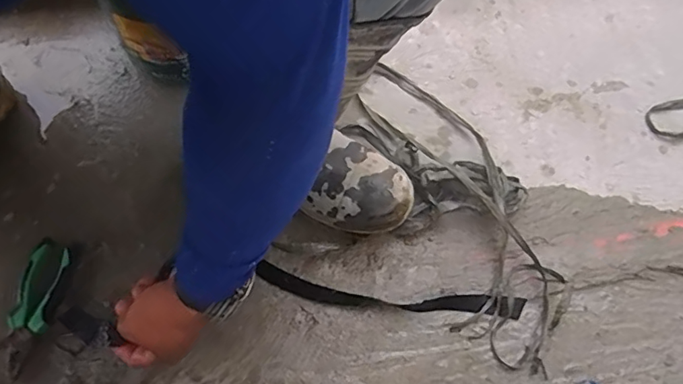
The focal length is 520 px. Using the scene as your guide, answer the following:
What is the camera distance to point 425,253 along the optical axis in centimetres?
66.1

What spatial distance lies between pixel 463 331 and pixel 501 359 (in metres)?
0.05

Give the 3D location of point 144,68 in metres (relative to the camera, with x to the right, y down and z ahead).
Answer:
(-0.271, -0.170, 0.706)

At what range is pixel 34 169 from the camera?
682 millimetres

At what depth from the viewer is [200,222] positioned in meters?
0.40

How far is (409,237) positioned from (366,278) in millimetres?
79

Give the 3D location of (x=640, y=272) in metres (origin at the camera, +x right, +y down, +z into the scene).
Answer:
(0.369, 0.098, 0.658)

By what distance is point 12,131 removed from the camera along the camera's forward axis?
2.282ft

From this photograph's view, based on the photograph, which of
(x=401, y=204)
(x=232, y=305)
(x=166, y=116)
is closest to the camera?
(x=232, y=305)

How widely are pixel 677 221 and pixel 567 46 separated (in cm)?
30.3

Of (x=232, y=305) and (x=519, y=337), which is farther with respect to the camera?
(x=519, y=337)

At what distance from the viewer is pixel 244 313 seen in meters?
0.62

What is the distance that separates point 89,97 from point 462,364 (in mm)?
607

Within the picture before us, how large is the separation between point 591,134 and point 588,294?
0.24m

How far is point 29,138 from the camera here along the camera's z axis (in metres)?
0.69

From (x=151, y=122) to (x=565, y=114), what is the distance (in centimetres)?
59.0

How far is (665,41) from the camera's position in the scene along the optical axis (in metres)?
0.80

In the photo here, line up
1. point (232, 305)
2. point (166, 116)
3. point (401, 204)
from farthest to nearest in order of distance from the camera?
point (166, 116), point (401, 204), point (232, 305)

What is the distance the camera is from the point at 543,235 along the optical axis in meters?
0.68

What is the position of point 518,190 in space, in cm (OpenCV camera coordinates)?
(23.3, -0.2, 69.6)

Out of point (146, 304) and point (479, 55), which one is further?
point (479, 55)

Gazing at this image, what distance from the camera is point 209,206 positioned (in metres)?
0.39

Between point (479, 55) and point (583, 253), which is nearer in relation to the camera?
point (583, 253)
